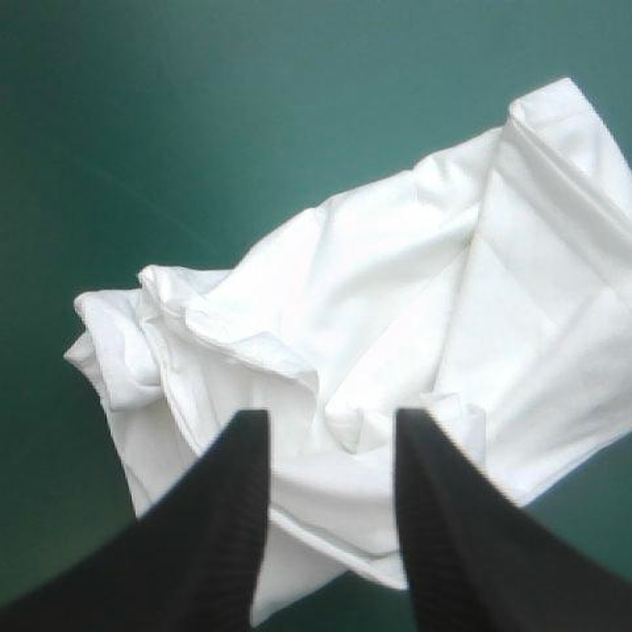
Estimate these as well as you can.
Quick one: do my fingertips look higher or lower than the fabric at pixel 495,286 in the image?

lower

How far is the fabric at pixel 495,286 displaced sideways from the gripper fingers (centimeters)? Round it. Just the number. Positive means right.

+9

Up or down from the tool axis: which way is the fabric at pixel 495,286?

down

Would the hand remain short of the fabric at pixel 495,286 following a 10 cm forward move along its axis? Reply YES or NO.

YES

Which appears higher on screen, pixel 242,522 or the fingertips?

the fingertips

